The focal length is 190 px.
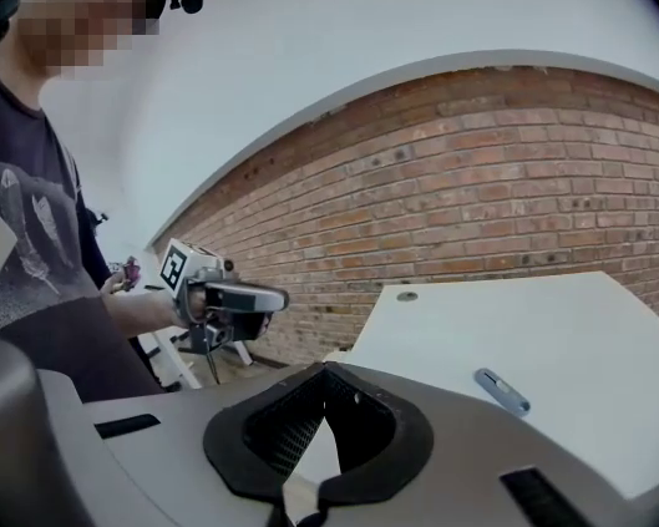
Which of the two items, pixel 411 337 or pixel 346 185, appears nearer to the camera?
pixel 411 337

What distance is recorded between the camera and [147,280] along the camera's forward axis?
2.00 metres

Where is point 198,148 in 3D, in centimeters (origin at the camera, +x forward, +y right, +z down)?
(78.7, -67.9, -61.7)

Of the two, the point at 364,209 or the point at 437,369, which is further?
the point at 364,209

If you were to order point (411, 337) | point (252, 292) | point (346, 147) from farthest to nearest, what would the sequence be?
point (346, 147)
point (411, 337)
point (252, 292)

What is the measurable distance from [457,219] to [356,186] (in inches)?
14.55

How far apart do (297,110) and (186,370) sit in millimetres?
1676

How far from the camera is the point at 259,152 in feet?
2.62

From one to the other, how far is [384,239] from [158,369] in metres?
2.90

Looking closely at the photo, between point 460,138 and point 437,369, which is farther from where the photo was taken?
point 460,138

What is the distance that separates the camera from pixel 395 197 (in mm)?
626

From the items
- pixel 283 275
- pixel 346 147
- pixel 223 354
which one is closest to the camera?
pixel 346 147

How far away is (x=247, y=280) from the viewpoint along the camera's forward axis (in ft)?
3.81

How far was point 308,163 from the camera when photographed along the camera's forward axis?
0.72 meters

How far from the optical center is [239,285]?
205 mm

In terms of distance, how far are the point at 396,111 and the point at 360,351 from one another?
730mm

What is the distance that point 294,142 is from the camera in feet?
2.33

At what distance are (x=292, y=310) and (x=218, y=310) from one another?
856 millimetres

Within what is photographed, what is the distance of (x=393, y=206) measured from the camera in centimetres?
64.0

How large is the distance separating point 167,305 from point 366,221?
651 millimetres

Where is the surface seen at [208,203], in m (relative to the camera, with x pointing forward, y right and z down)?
(1.092, -0.797, -0.408)

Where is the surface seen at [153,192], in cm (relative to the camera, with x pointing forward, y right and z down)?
(119.6, -148.8, -63.4)

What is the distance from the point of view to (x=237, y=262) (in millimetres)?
1144
